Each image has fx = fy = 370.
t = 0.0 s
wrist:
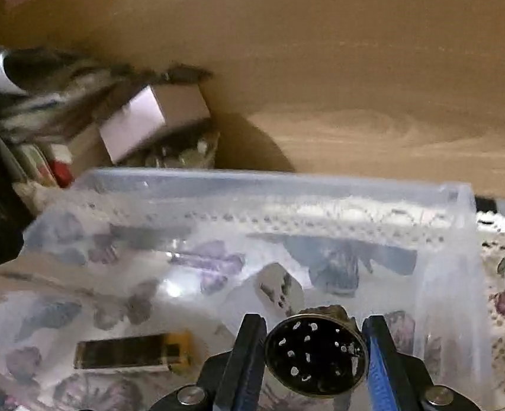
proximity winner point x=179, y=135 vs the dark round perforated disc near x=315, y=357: The dark round perforated disc near x=315, y=357
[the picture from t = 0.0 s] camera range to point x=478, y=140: 25.8cm
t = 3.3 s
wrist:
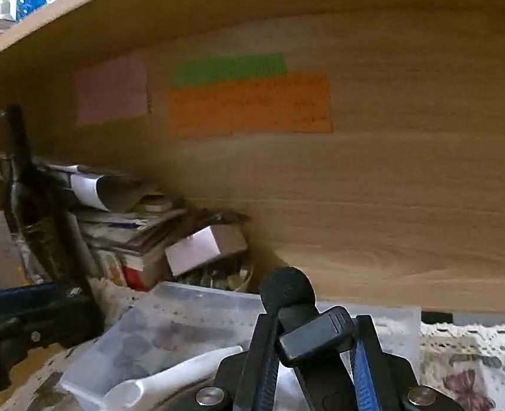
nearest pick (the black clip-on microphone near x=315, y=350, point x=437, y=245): The black clip-on microphone near x=315, y=350
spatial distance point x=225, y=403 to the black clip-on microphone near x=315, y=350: 3.9cm
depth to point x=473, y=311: 36.8cm
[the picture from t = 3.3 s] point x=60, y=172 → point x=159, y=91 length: 16.0cm
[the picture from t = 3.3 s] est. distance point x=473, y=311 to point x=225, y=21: 43.9cm
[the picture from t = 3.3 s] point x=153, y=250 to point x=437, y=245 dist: 32.7cm
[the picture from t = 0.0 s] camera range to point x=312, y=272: 23.4cm
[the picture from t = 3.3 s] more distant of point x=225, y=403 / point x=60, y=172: Point x=60, y=172
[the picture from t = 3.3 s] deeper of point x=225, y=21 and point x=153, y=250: Point x=153, y=250
